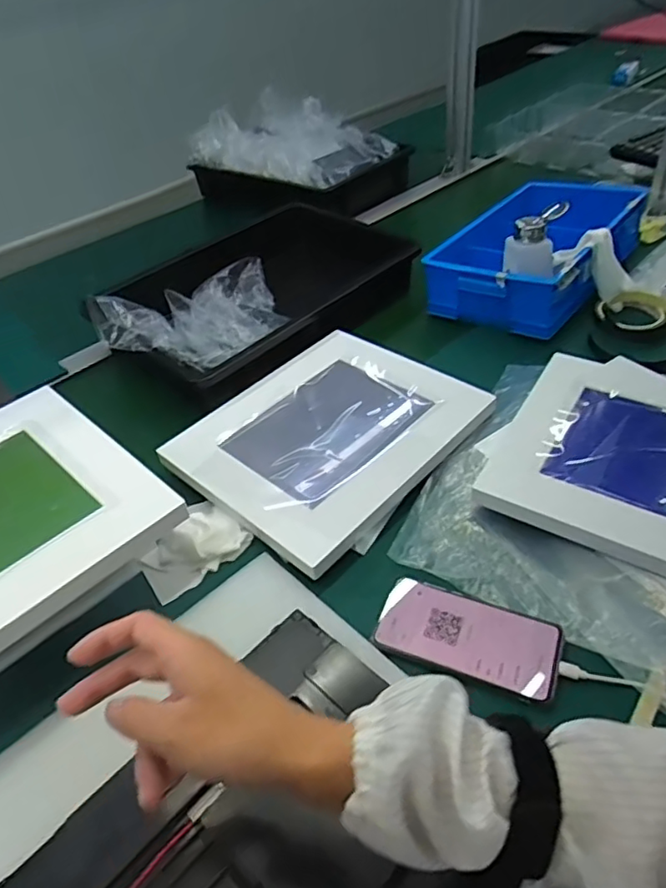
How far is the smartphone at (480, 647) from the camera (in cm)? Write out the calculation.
Opposite edges: (382, 609), (558, 668)
Physical size across the view ≈ 15.6 cm
Size in pixels = √((558 − 382)² + (668 − 609)²) = 186 px
Focal length ≈ 600 px
Depth = focal length × physical size ÷ size in pixels = 600 × 15.6 ÷ 186 = 50.3 cm
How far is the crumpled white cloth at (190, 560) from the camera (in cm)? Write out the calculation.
Opposite edges: (147, 582), (237, 521)
Physical size across the view ≈ 10.6 cm
Size in pixels = √((237 − 147)² + (582 − 521)²) = 109 px
Depth = focal length × physical size ÷ size in pixels = 600 × 10.6 ÷ 109 = 58.3 cm
